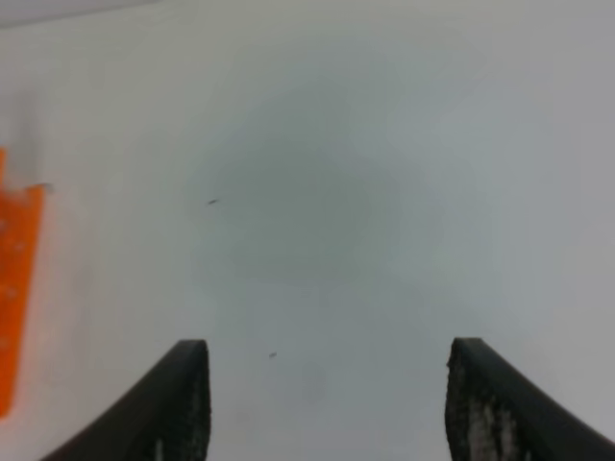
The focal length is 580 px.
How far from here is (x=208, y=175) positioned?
0.43 m

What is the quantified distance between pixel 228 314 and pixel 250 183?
0.10 meters

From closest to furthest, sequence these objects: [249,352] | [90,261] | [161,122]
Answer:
[249,352] < [90,261] < [161,122]

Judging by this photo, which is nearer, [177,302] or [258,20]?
[177,302]

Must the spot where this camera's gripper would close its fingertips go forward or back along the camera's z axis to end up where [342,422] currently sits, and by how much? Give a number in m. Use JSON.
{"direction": "forward", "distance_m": 0.206}

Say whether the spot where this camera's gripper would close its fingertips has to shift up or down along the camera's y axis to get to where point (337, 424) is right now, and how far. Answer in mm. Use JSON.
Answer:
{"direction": "down", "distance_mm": 77}

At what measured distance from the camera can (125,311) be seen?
1.244ft

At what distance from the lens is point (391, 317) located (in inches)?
13.89

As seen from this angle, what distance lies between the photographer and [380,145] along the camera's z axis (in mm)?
420

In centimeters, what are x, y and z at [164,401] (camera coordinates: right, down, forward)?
(-2.2, 2.6, 9.1)

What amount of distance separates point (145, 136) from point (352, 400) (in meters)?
0.26

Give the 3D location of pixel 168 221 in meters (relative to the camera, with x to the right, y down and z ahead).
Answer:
(-0.098, -0.007, 0.410)

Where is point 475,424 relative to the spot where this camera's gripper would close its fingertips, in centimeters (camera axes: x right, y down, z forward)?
(2.6, 0.3, -2.0)

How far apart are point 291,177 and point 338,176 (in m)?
0.03

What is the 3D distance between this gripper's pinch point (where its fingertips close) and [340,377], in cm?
22.6

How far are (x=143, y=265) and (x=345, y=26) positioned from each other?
0.841ft

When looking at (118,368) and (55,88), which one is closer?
(118,368)

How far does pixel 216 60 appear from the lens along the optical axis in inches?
19.05

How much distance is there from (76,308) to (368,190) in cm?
20.9

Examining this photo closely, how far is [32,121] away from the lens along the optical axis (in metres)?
0.47

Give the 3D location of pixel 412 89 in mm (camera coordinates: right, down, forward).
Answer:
(78, -107, 444)

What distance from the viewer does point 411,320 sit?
0.35 m

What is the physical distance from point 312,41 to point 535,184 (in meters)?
0.21

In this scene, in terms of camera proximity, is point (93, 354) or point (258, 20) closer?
point (93, 354)

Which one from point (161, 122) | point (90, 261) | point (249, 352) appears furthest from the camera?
point (161, 122)

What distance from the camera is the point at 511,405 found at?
89 mm

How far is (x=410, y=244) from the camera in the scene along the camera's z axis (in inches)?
14.82
